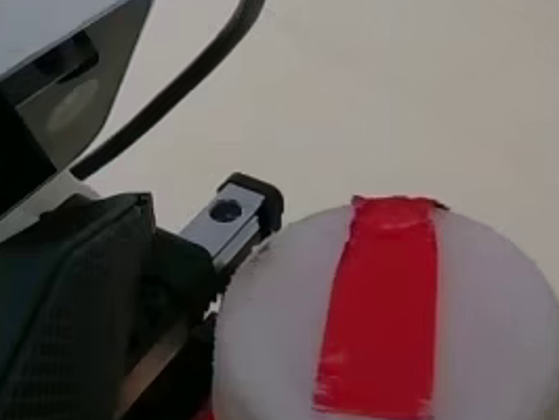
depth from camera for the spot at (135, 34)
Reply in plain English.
Along the camera's viewing axis, the spot at (135, 34) is 11.5 cm out.
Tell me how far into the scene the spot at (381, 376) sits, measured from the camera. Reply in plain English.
The estimated depth of the spot at (381, 376) from the camera is 8.7 cm.
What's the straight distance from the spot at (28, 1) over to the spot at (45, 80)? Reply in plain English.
From the spot at (28, 1) to the spot at (45, 80) it is 1.0 cm.
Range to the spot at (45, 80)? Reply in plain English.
The z-distance from the camera to the spot at (45, 80) is 10.4 cm.
